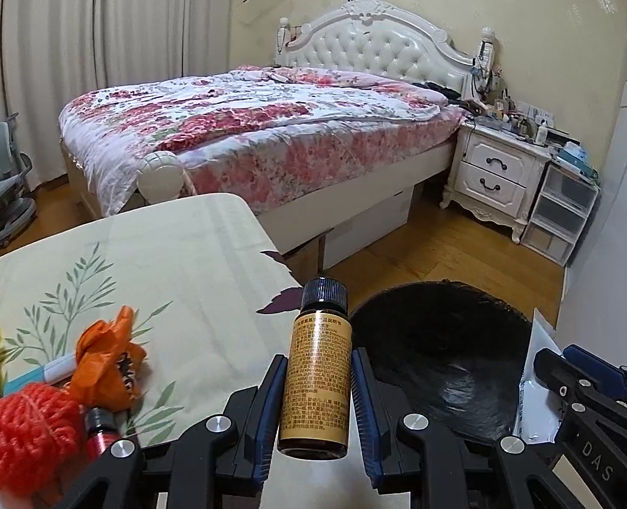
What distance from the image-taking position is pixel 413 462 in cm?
6.0

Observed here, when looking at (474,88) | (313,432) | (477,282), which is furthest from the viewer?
(474,88)

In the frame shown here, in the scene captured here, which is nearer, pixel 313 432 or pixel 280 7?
pixel 313 432

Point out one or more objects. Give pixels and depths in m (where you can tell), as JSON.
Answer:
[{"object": "small red bottle", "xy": [100, 436], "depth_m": 0.121}, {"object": "orange wrapper", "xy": [110, 366], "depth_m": 0.150}, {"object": "bin", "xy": [440, 366], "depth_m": 0.393}, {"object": "red foam net", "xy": [23, 436]}, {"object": "brown bottle", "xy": [314, 376], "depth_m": 0.099}]

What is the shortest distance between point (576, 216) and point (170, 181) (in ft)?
6.017

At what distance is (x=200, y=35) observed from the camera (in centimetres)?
239.5

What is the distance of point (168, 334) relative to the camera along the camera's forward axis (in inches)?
8.18

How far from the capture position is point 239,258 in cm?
28.9

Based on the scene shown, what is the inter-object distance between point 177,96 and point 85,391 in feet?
4.434

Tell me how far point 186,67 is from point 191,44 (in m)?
0.235

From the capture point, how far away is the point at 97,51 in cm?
177.4

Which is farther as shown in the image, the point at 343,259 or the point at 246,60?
the point at 246,60

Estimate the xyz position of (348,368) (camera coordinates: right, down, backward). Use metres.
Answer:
(0.012, 0.039, -0.106)

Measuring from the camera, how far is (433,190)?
1905mm

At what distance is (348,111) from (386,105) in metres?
0.297

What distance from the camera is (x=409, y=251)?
4.688ft

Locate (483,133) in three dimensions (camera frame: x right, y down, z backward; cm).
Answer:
(89.2, -66.0, -145.7)

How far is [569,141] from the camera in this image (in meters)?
1.264
